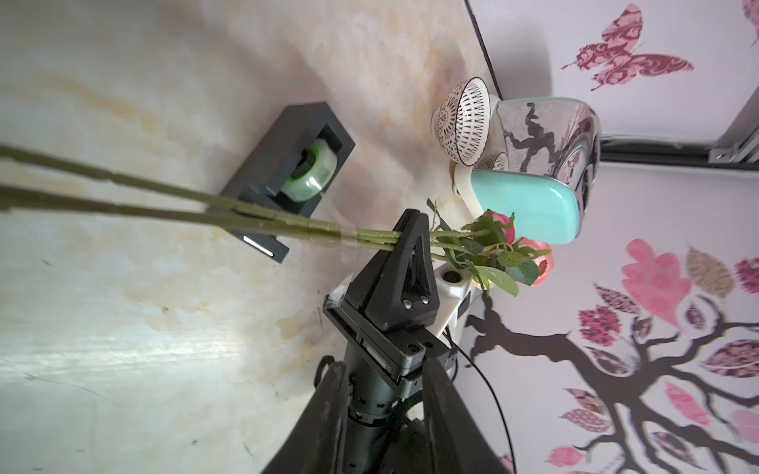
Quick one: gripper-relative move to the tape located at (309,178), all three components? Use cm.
Roughly 5.3cm to the left, 3.0cm up and 12.8cm forward.

